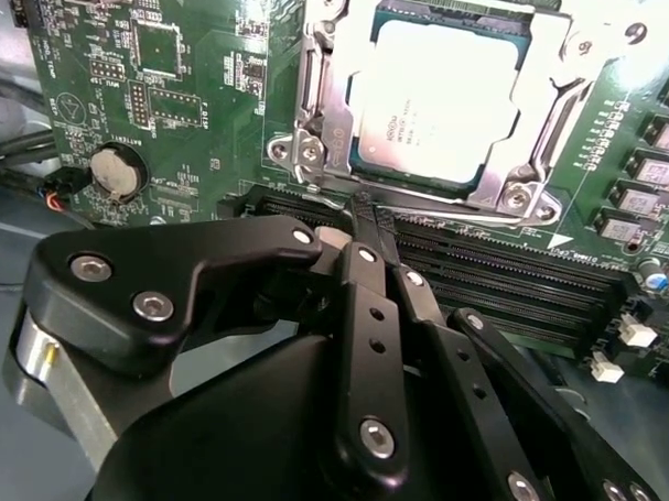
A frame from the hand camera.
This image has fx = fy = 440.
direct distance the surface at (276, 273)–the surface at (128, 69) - 10.2 centimetres
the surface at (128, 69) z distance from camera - 15.2 centimetres
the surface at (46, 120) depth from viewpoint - 19.2 centimetres
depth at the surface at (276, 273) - 10.5 centimetres
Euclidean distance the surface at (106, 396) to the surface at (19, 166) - 19.9 centimetres
